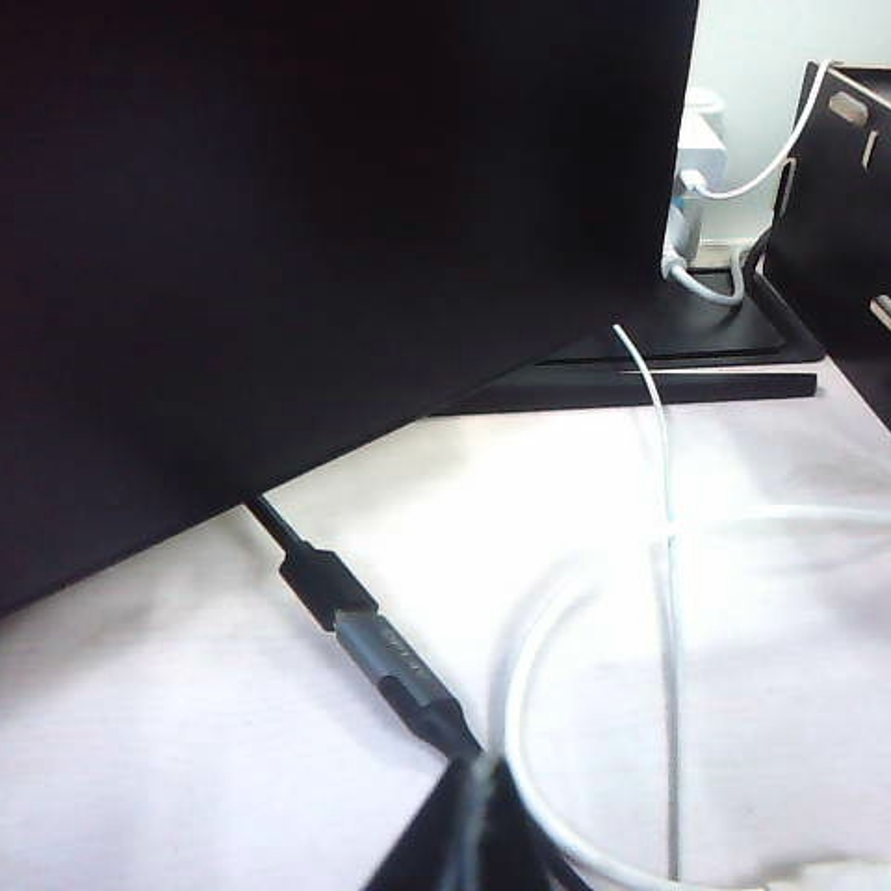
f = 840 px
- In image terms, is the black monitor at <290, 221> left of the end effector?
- Yep.
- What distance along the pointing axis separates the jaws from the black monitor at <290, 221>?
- Roughly 149mm.
